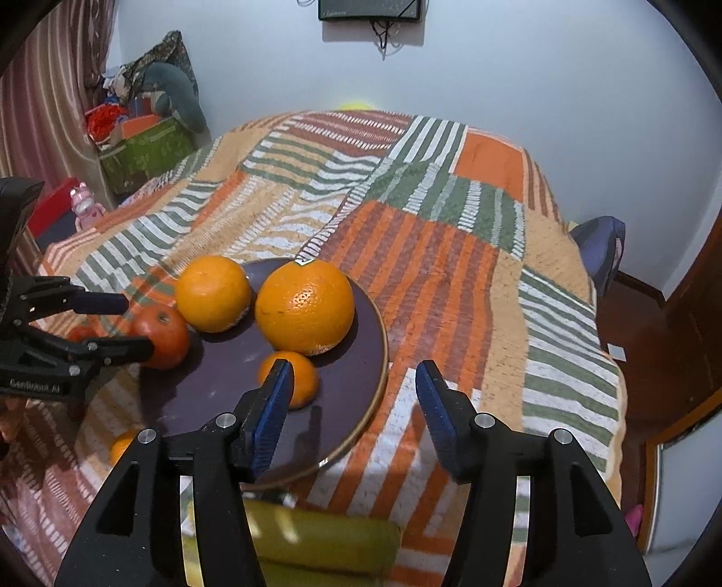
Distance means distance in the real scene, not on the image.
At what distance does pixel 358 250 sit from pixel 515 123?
3.551 ft

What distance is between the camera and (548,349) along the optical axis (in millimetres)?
188

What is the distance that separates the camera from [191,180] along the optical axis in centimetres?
40.2

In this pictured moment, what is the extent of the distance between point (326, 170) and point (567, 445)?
16.01 inches

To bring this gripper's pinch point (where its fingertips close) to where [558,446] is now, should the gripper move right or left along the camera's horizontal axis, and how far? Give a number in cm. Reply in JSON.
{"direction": "right", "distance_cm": 5.8}

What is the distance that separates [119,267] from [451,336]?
15.78 inches

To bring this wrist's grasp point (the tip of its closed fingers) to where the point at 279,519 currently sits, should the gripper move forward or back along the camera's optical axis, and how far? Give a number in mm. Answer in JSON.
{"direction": "back", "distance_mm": 26}

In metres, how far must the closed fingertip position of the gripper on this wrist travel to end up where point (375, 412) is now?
0.050

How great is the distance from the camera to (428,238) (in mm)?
280

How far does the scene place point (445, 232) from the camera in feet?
0.931

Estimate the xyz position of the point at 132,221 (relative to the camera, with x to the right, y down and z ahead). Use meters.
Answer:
(-0.338, -0.120, 0.317)

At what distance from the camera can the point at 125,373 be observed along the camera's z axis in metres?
0.178

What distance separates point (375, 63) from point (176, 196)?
97.2cm

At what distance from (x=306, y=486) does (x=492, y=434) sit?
0.117 m

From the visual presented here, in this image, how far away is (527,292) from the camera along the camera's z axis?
0.851ft

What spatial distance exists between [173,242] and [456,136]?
492 millimetres

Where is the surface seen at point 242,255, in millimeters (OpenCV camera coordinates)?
(-117, -46, 279)

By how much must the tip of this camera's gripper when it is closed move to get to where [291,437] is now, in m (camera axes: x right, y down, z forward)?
(-0.038, 0.046, 0.021)

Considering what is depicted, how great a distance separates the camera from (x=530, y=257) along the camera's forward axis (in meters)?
0.278

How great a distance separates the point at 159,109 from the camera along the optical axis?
922 mm

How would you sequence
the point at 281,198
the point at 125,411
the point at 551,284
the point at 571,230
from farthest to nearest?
the point at 571,230
the point at 281,198
the point at 551,284
the point at 125,411

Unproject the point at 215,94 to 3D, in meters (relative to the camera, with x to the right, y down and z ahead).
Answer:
(-0.720, -1.075, 1.038)

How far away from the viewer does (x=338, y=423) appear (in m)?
0.148

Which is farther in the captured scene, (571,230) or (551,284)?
(571,230)

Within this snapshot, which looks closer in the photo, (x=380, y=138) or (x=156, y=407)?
(x=156, y=407)

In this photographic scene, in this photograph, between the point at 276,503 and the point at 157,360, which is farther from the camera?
the point at 157,360

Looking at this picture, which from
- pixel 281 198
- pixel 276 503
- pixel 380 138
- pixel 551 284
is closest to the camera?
pixel 276 503
